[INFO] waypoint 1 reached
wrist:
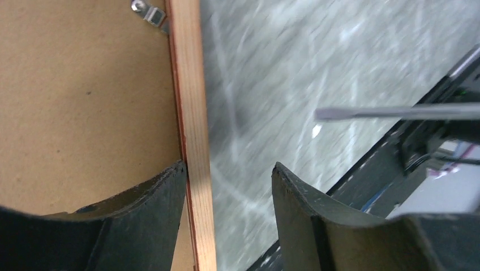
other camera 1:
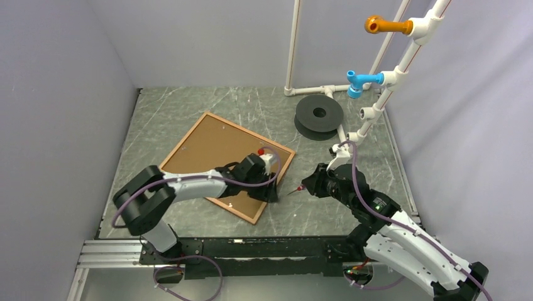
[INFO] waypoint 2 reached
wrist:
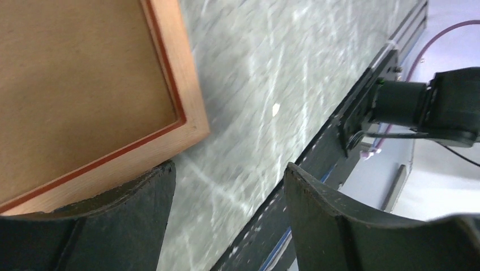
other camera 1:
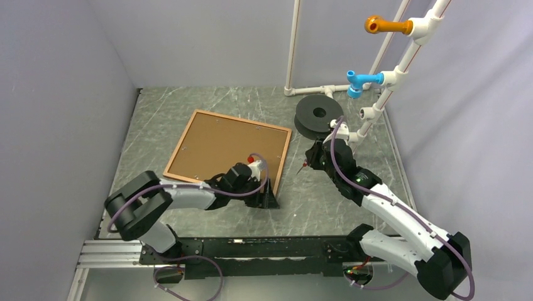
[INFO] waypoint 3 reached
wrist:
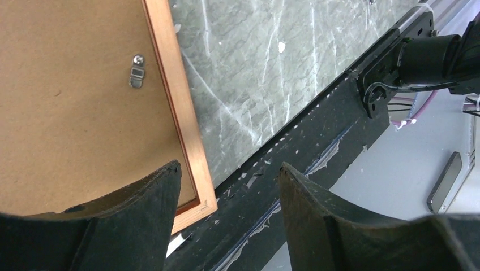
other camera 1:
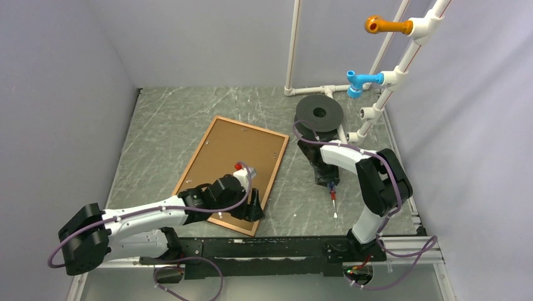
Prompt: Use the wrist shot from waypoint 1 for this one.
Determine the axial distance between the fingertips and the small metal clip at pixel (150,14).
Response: 1.7 inches.

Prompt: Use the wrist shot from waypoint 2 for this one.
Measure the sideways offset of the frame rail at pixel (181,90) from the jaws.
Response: 1.1 inches to the left.

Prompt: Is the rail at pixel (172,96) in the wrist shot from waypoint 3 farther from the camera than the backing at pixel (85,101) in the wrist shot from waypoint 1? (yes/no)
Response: Yes.

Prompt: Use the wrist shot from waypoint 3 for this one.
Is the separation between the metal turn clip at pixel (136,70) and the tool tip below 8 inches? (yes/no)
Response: Yes.

